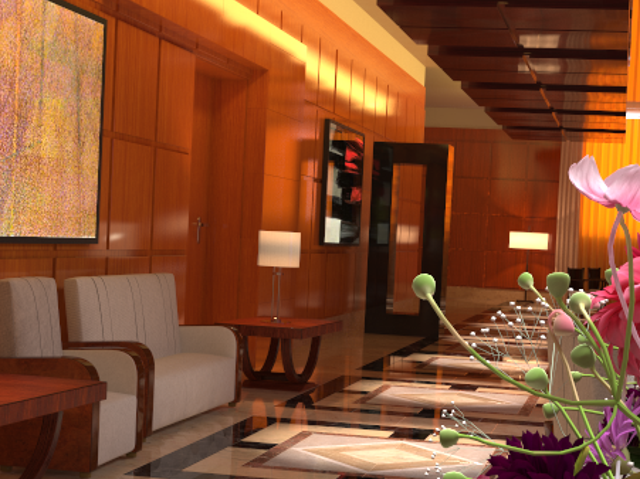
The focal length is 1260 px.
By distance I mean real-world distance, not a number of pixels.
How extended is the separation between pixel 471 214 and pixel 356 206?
39.0 ft

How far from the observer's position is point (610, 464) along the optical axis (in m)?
0.52

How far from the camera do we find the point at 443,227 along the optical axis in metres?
16.1

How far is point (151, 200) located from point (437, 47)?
5.44 metres

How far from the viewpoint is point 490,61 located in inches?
552

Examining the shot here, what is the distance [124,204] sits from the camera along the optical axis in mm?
8855

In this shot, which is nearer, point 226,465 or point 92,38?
point 226,465

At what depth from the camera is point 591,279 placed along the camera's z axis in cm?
2255

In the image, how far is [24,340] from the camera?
254 inches

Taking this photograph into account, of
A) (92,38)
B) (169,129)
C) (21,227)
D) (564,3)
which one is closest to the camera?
(21,227)

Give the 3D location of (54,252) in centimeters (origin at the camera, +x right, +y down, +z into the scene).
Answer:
(-163, 9, 788)

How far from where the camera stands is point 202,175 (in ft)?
37.9

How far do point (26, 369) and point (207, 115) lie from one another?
18.5 ft

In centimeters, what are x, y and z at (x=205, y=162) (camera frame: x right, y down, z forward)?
(-104, -70, 1160)

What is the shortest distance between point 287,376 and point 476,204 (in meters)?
18.0

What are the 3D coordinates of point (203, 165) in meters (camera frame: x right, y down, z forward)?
(-1.05, -0.67, 11.57)

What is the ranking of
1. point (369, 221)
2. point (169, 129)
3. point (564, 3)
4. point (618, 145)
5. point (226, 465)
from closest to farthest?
point (226, 465) < point (169, 129) < point (564, 3) < point (369, 221) < point (618, 145)

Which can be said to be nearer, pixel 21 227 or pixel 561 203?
pixel 21 227

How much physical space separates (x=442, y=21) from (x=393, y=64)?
682cm

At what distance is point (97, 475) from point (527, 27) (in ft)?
22.6

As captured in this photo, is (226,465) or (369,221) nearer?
(226,465)

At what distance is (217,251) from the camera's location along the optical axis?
11696 millimetres

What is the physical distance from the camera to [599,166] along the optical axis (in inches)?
1056
